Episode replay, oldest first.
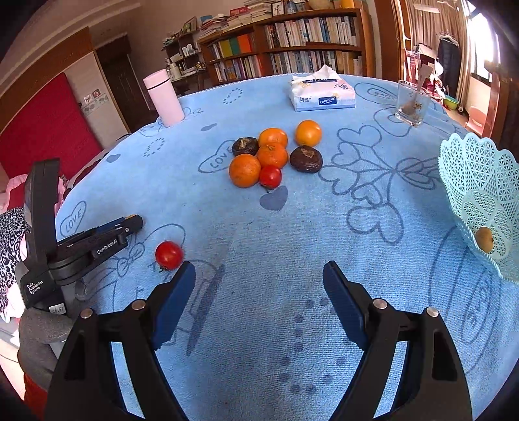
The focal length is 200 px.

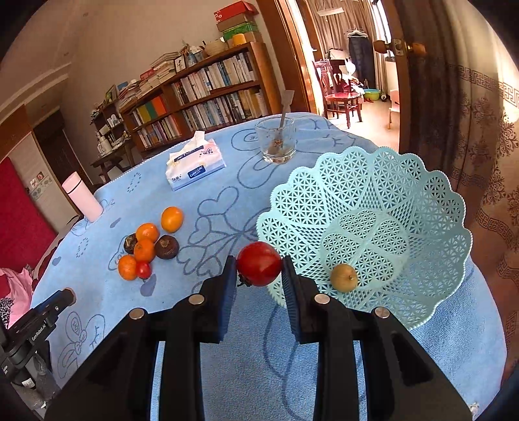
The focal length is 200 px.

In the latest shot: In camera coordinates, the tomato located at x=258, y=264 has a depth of eleven centimetres.
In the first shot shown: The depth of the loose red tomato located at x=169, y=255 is seventeen centimetres.
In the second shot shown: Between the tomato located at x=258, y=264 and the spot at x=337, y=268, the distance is nine centimetres.
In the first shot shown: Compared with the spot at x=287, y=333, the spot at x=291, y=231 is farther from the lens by six centimetres.
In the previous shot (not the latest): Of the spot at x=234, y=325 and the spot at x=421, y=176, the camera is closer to the spot at x=234, y=325.
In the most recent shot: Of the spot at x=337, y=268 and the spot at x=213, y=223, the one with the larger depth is the spot at x=213, y=223.
